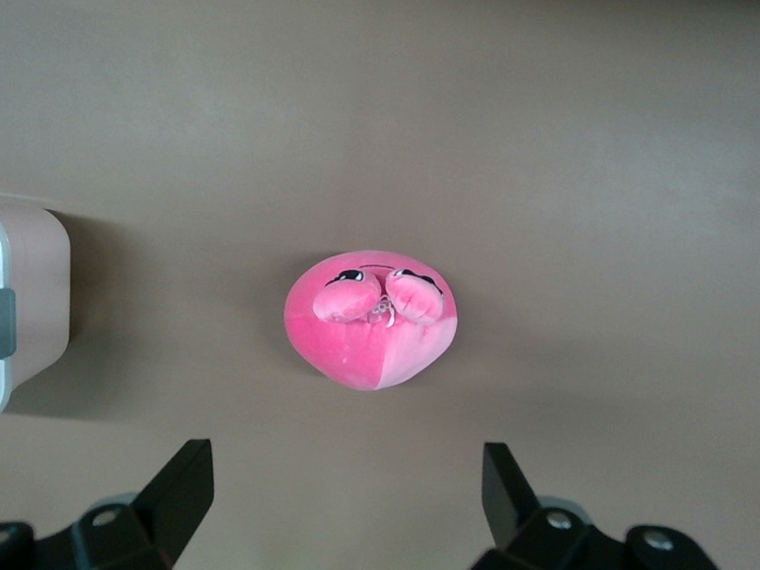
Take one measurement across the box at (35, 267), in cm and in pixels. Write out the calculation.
Actual size ≈ 18.2 cm
Edge pixels: (35, 206), (35, 374)
Size in the image = 374 − 206 = 168 px
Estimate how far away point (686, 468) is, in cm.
61.1
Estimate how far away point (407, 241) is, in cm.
55.1
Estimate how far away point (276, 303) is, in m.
0.56
